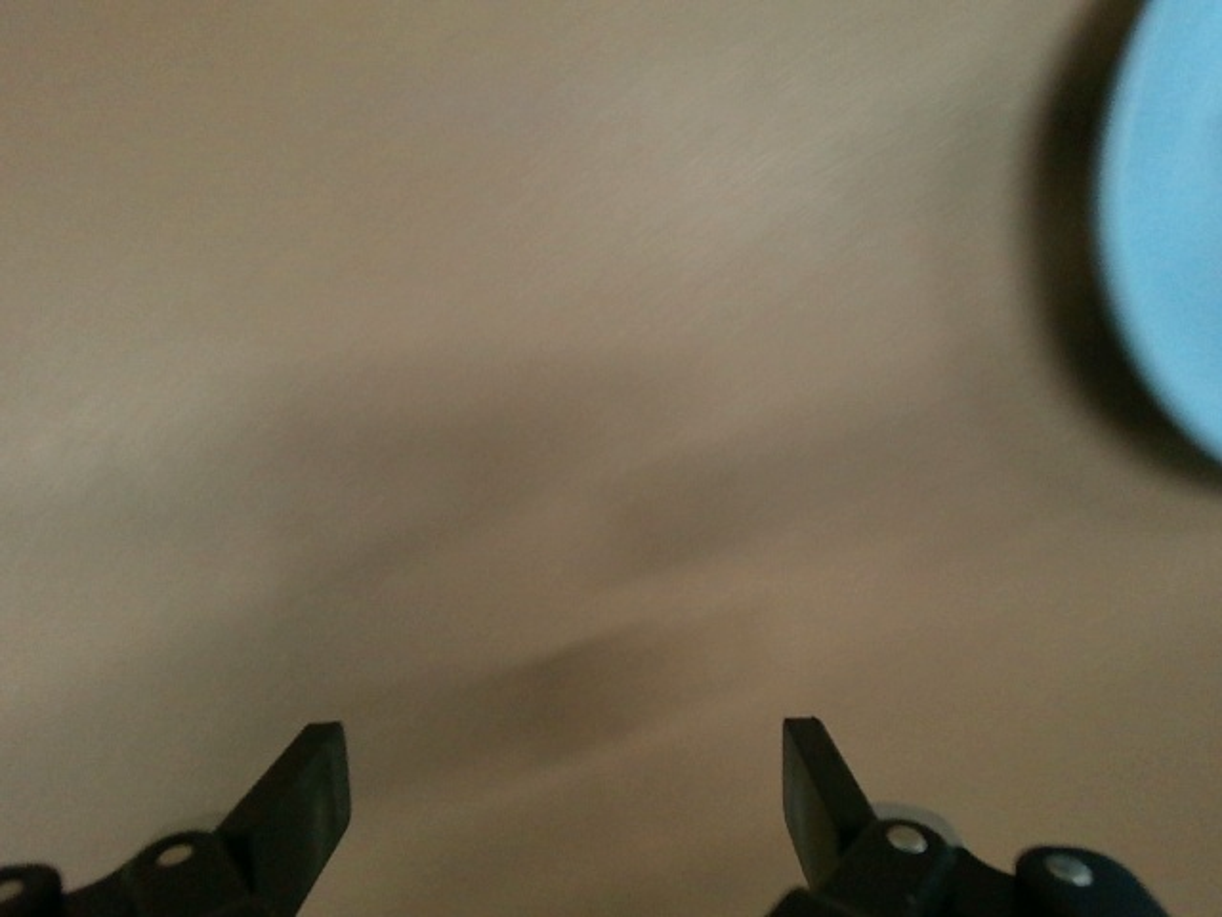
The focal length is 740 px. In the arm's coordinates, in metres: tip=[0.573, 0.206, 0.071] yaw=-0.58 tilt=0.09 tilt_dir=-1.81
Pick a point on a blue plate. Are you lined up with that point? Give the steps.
Blue plate: pixel (1173, 251)
Spot straight below the gripper: (572, 601)
Offset right in the image ≈ 0.181 m
Offset up in the image ≈ 0.107 m
Image right, in the arm's axes = (cos(yaw), sin(yaw)) = (cos(-0.58), sin(-0.58)) = (0.836, -0.548)
Image up, in the arm's axes = (-sin(yaw), cos(yaw)) = (0.548, 0.836)
Move = offset right * image right + offset up * image up = 0.181 * (0.836, -0.548) + 0.107 * (0.548, 0.836) = (0.210, -0.010) m
New position = tip + move = (0.573, 0.206) + (0.210, -0.010) = (0.783, 0.196) m
Distance to move = sqrt(0.210^2 + (-0.010)^2) = 0.210 m
Lined up (within 0.02 m)? 0.210 >= 0.02, so no
